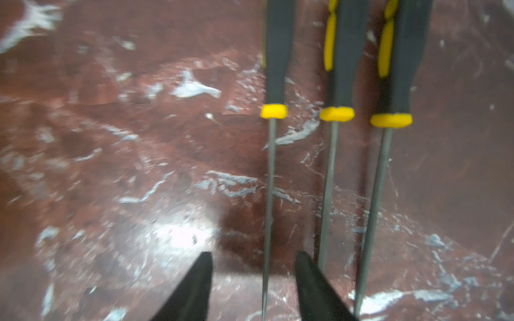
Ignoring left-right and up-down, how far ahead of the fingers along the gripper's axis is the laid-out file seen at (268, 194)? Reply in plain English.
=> Counting only the direction the gripper points, the laid-out file seen at (268, 194) is ahead of the jaw tips by 20mm.
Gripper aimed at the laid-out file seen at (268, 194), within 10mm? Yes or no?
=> No
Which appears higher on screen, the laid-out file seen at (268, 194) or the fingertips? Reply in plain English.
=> In the photo, the laid-out file seen at (268, 194) appears higher than the fingertips.
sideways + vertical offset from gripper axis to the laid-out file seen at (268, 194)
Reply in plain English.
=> The sideways and vertical offset from the gripper's axis to the laid-out file seen at (268, 194) is 8mm right and 25mm up.
